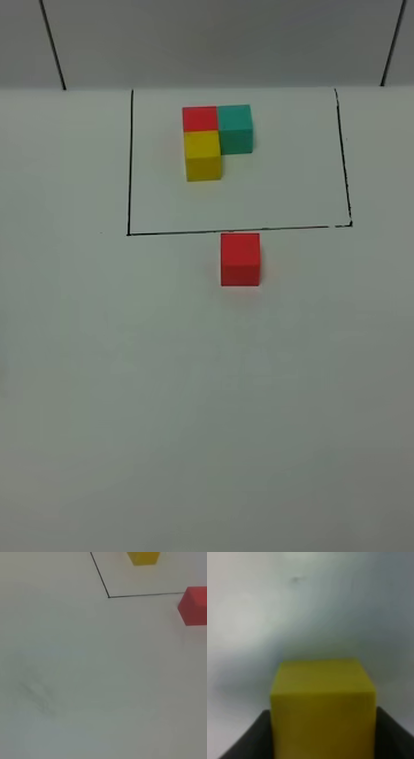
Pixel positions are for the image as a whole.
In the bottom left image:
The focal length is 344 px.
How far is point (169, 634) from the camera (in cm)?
44.7
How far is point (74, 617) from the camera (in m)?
0.447
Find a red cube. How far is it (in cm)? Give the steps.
Position in the image: (200, 605)
Endpoints: (199, 587), (200, 625)
Apparent size = sqrt((200 - 199)^2 + (625 - 587)^2) = 38 px
Actual size ≈ 4.9 cm
Depth = focal length * actual size / apparent size = 344 * 4.9 / 38 = 44.4 cm
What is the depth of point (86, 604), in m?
0.463
